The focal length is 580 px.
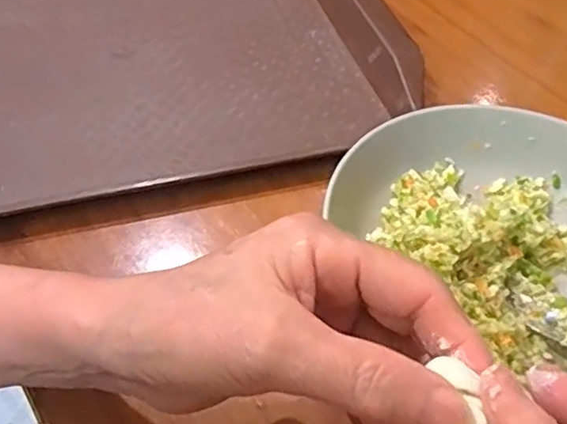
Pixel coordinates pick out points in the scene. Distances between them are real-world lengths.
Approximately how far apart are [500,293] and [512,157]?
9.5 centimetres

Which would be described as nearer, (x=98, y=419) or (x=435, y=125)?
(x=98, y=419)

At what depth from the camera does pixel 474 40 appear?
1.707ft

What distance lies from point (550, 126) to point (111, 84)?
0.292 m

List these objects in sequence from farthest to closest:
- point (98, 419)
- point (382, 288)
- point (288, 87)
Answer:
point (288, 87), point (98, 419), point (382, 288)

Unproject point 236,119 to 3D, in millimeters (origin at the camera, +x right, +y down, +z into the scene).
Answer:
(-34, -67, 416)

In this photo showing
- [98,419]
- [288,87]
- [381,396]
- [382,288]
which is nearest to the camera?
[381,396]

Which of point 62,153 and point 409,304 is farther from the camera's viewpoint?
point 62,153

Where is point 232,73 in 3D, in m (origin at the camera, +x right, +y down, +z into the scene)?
(-0.040, -0.107, 0.443)

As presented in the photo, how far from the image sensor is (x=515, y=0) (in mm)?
556

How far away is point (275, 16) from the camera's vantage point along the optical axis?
498 mm

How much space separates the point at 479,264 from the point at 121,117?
24.7 centimetres

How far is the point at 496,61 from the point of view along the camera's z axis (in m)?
0.512

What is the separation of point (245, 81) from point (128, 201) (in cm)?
14.1

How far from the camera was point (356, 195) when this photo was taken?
343 millimetres

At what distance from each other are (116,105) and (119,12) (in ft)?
0.366

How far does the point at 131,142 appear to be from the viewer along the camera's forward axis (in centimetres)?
38.7

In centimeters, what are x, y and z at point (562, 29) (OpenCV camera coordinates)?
(24.4, -16.3, 54.7)

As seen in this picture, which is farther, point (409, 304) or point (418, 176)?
point (418, 176)

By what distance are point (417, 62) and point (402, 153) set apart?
0.382 ft

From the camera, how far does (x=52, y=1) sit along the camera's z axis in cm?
47.7

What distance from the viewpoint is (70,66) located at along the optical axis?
1.404 ft

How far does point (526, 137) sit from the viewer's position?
37.5cm
